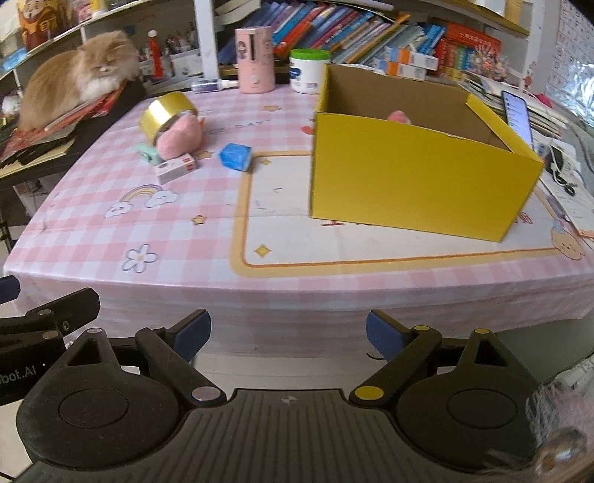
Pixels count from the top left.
(1) Say the depth of the counter seen at [297, 282]. Answer in millimeters.
Solution: 245
(2) distance from camera to the spot at pixel [54, 166] in millimeters?
Solution: 453
(3) How far away does the yellow box seen at [415, 185] sit from the point where this was shot in millimeters?
Solution: 239
(4) Tell me the distance from the camera to the spot at pixel [327, 195]. Answer in millimeters.
Solution: 270
(5) Give an estimate of the distance between the counter seen at [297, 282] and the yellow box seen at [415, 185]. Answer in millimeters.
Solution: 144
(6) Distance of the spot at pixel [274, 79] from the lens in millimeters?
Solution: 583
